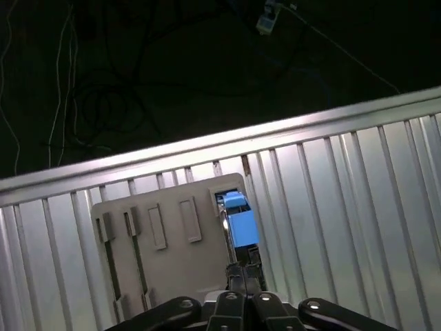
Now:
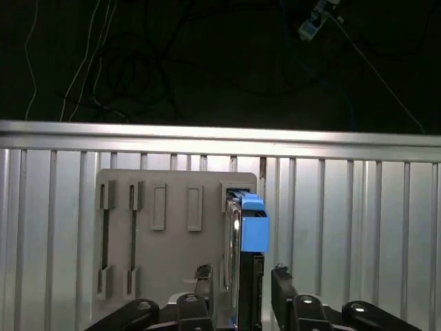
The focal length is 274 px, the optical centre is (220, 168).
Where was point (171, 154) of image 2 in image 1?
[157, 174]
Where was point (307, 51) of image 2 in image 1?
[270, 44]
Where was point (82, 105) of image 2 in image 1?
[68, 149]
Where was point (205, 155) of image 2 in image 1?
[189, 167]
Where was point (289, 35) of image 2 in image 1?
[249, 33]
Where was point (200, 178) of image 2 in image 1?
[189, 189]
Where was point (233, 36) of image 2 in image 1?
[196, 48]
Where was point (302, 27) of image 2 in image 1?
[259, 22]
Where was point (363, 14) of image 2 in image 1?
out of view
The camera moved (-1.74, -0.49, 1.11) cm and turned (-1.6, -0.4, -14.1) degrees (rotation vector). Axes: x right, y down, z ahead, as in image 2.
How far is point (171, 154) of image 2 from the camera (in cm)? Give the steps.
Same point in image 1: (157, 174)
Lens distortion: small
Corrected for the turn = (157, 174) rotated by (1.6, 0.4, 14.1) degrees = (160, 151)
Disparity in x = 160 - 171 = -11 px
Pixels from centre = 160 - 220 = -60 px
Depth = (focal length × move right - pixels from centre × move ahead) / disparity = (274 × (-1.74) - (-60) × 1.11) / (-11) = (-476.76 - (-66.6)) / (-11) = -410.16 / (-11) = 37.3 cm
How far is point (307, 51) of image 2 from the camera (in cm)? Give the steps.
Same point in image 1: (270, 44)
Lens distortion: small
Corrected for the turn = (270, 44) rotated by (1.6, 0.4, 14.1) degrees = (303, 51)
Disparity in x = 303 - 307 = -4 px, too small to triangulate
Depth ≈ 119.9 cm
